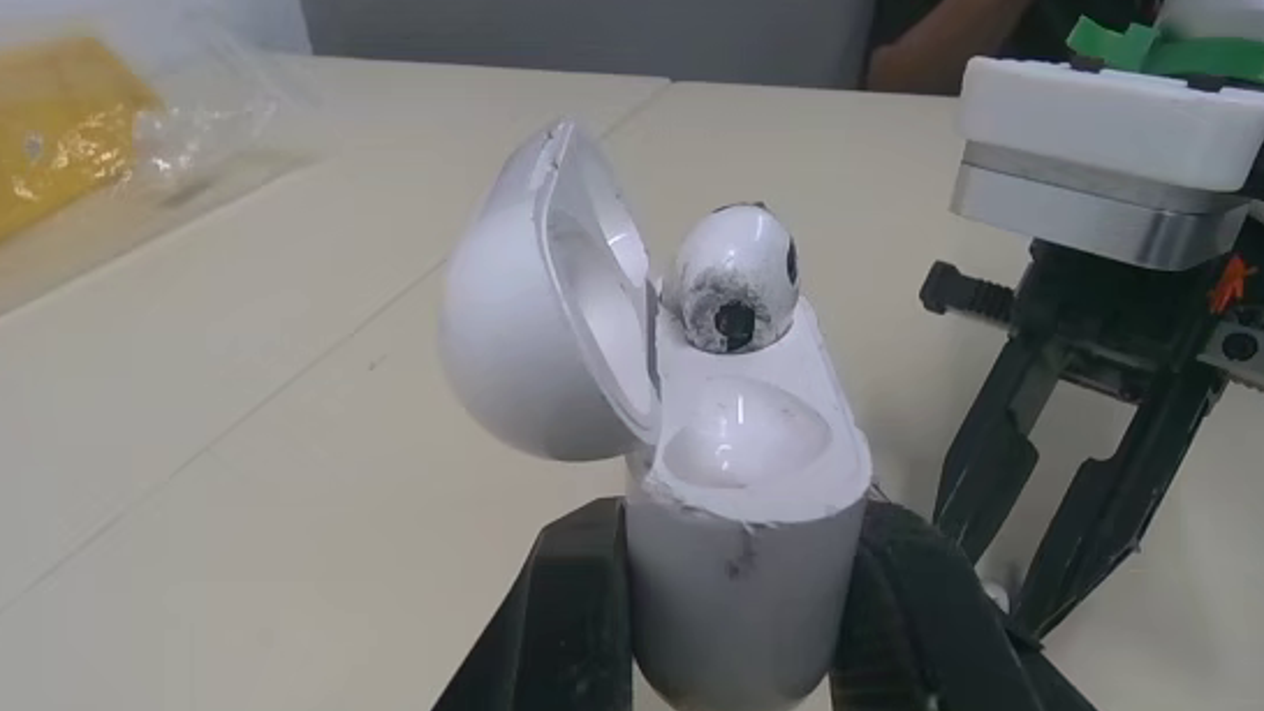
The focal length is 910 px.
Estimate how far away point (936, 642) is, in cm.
6.6
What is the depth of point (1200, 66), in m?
0.176
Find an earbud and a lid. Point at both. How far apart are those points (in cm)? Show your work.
Earbud: pixel (735, 288), depth ≈ 8.4 cm
Lid: pixel (549, 295), depth ≈ 6.8 cm
Offset across the image ≈ 1.6 cm
Depth offset = 8.4 - 6.8 = 1.6 cm
Distance = √(offset across the image² + depth offset²) = √(1.6² + 1.6²) = 2.3 cm
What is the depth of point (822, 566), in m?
0.073
